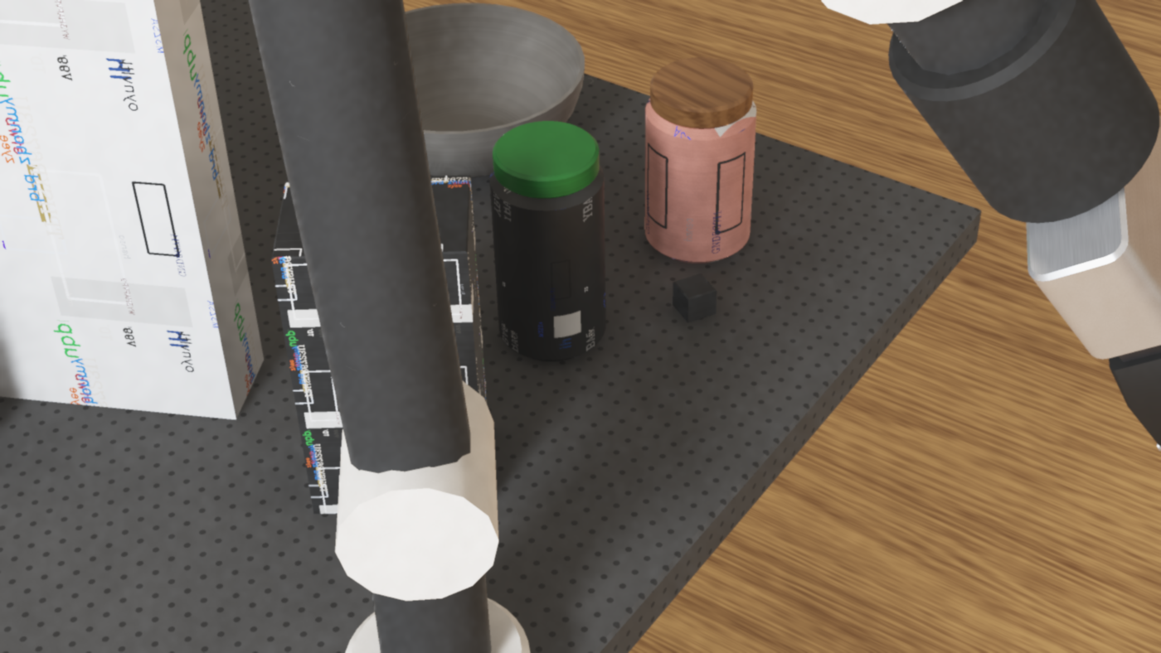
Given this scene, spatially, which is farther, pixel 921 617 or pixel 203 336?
pixel 921 617

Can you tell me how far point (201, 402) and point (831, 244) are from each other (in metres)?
0.41

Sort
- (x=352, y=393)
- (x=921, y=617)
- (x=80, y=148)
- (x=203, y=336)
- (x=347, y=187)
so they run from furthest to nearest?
1. (x=921, y=617)
2. (x=203, y=336)
3. (x=80, y=148)
4. (x=352, y=393)
5. (x=347, y=187)

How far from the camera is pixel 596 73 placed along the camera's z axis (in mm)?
3059

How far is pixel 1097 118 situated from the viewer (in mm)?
589

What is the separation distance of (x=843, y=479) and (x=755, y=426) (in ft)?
4.27

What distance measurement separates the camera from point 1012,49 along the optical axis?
571 millimetres

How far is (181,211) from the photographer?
91.0 cm

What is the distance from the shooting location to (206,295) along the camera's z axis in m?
0.94

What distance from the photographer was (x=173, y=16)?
857 mm

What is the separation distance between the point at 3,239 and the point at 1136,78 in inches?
24.15

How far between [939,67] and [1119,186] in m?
0.08

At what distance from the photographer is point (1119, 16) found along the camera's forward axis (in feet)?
10.43

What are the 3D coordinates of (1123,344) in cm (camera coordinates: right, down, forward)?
(20.1, 0.7, 63.8)

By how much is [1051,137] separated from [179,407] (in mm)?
584

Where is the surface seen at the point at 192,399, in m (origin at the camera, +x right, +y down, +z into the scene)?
(-0.224, 0.042, 0.998)

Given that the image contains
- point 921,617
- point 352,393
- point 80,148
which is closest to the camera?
point 352,393

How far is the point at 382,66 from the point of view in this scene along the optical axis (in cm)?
59.6

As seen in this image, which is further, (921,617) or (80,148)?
(921,617)

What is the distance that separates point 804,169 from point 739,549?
1.05m

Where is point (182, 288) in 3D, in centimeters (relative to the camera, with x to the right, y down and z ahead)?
(-21.8, -2.1, 94.5)

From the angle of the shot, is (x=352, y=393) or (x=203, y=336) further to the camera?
(x=203, y=336)

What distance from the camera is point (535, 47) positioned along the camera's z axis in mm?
1240
